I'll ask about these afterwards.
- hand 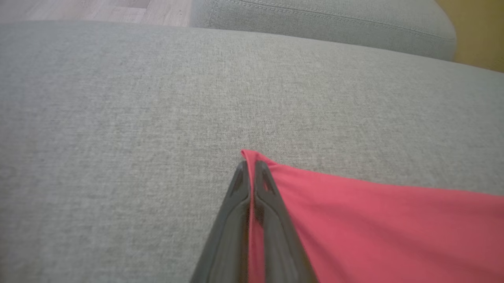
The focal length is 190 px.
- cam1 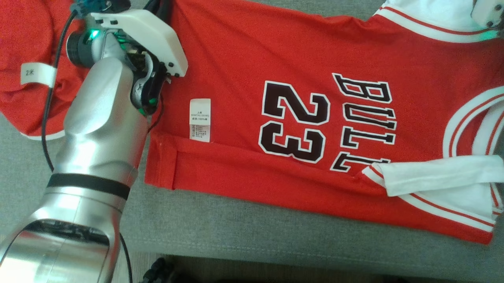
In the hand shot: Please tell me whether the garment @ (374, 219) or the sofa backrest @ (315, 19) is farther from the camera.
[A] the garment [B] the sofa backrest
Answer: [B] the sofa backrest
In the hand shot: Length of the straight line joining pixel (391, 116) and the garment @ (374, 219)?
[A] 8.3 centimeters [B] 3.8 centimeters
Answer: [A] 8.3 centimeters
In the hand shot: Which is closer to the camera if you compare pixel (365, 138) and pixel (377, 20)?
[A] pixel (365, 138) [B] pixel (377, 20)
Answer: [A] pixel (365, 138)
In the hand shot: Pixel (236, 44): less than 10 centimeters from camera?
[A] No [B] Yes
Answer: [A] No
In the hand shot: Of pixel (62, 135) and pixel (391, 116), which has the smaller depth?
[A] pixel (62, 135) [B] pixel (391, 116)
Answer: [A] pixel (62, 135)
